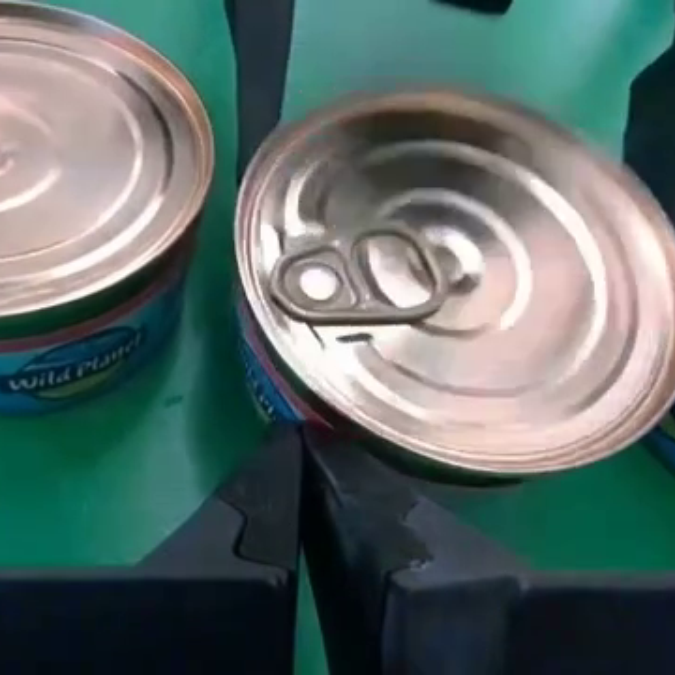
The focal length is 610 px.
- Horizontal and vertical move so the jaws point at the tuna tin located at 467,312?
- Jog 2.7 centimeters to the right and 2.5 centimeters up.
- Estimate the distance from the camera to the tuna tin located at 467,312.
- I'd estimate 10.4 centimeters.
